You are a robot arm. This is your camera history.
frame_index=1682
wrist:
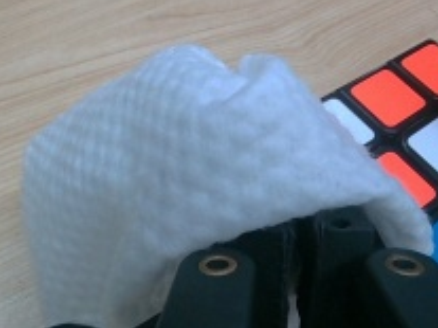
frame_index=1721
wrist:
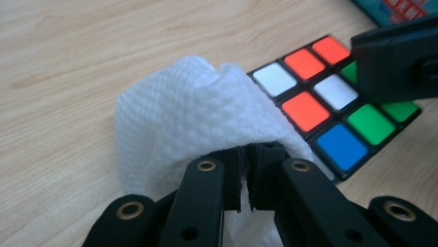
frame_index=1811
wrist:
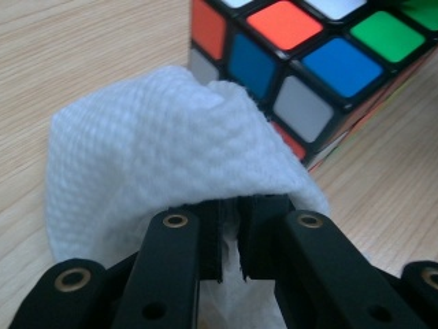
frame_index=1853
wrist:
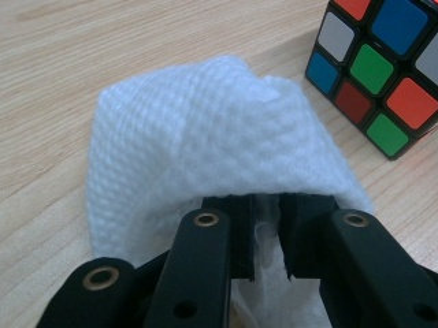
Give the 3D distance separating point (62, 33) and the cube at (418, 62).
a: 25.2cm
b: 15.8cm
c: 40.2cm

b

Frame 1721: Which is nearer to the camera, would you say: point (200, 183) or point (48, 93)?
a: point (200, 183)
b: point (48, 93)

a

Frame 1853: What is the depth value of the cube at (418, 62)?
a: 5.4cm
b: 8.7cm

b

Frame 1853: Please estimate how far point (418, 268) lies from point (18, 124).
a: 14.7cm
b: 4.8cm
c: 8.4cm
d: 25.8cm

a

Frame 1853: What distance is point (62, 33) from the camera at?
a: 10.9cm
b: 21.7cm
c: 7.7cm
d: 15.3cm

d

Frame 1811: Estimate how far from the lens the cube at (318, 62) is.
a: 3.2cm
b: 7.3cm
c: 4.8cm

b

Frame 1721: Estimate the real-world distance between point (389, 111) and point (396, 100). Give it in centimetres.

0.8cm

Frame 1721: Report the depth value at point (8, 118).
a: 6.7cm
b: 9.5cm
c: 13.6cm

c

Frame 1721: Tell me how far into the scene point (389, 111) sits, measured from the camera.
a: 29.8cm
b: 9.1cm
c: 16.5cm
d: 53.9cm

b

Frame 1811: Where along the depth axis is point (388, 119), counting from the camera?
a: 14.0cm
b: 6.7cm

a

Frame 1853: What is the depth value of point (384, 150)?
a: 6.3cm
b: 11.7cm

b

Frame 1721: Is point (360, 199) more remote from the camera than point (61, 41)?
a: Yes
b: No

b

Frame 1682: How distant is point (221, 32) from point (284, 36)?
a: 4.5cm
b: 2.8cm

b

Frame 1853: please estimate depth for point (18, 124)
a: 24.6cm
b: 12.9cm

b

